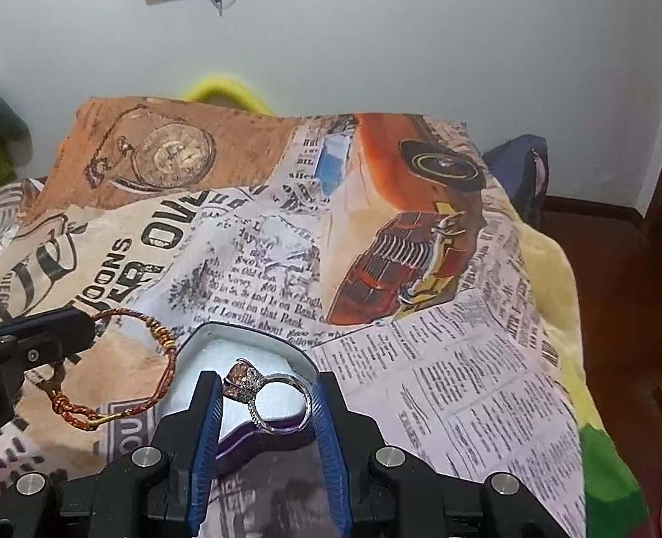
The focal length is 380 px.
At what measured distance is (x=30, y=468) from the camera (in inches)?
5.99

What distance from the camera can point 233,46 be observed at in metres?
1.143

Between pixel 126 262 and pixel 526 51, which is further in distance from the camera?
pixel 526 51

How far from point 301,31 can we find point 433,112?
0.558 meters

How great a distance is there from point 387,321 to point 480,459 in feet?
0.412

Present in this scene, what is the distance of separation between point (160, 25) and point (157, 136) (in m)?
0.887

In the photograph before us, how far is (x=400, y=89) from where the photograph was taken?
1275 millimetres

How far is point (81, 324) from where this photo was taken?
0.142m

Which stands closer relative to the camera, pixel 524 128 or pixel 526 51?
pixel 526 51

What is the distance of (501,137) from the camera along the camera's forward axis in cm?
138.6

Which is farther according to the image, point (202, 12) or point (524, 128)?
point (524, 128)

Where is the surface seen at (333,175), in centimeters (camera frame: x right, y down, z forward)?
(0.6, -14.9, 60.3)

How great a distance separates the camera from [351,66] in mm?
1215

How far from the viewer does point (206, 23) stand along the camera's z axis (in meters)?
1.080

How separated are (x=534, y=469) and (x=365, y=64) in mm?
1316

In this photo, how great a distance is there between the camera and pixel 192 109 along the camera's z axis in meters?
0.666

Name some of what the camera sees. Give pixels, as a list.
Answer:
- bracelet (156, 371)
- pink stone (242, 380)
- tin (237, 349)

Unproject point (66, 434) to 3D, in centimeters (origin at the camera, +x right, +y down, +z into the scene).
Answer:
(-16.6, 10.7, 18.7)
